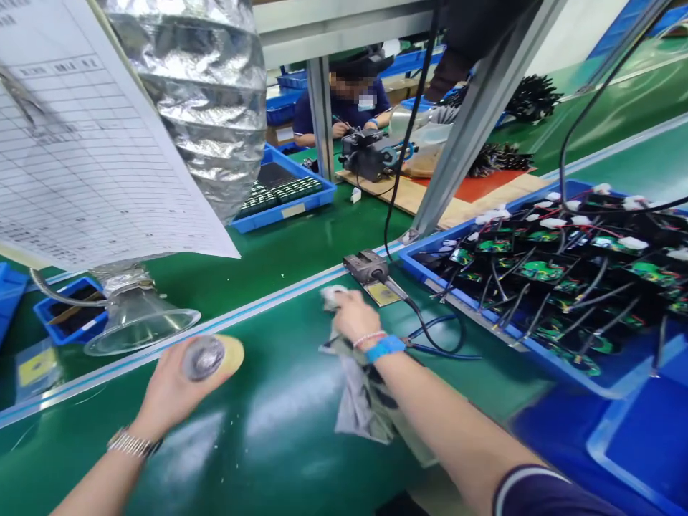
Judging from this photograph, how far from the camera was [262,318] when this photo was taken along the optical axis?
48.7 centimetres

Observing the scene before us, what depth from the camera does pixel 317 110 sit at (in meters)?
0.599

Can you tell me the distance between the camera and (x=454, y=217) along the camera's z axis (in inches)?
27.22

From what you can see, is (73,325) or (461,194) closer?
(73,325)

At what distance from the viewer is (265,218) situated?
0.651 meters

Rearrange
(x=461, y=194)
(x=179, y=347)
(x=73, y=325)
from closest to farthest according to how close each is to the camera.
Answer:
1. (x=179, y=347)
2. (x=73, y=325)
3. (x=461, y=194)

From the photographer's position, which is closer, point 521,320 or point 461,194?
point 521,320

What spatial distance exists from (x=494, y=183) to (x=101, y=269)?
42.85 inches

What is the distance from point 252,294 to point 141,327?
346 mm

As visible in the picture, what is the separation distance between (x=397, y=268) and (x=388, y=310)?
0.405 feet

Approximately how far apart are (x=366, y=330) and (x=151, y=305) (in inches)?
16.33

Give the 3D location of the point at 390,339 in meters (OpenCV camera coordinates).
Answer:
(0.064, 0.156, 0.338)

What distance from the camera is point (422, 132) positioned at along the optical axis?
763 mm

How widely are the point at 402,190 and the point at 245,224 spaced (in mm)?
528

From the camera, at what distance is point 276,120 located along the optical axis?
227.3cm

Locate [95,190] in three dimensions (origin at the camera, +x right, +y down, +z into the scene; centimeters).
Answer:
(-21.7, -7.8, 16.1)

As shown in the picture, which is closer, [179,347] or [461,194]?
[179,347]

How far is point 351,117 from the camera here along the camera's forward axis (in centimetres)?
112.4

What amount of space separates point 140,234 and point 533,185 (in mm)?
999

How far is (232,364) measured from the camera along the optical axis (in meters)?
0.309

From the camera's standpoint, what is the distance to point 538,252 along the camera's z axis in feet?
1.445

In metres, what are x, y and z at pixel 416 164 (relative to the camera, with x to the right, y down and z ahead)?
(0.235, -0.415, 0.814)

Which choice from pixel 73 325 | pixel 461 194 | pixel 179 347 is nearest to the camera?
pixel 179 347
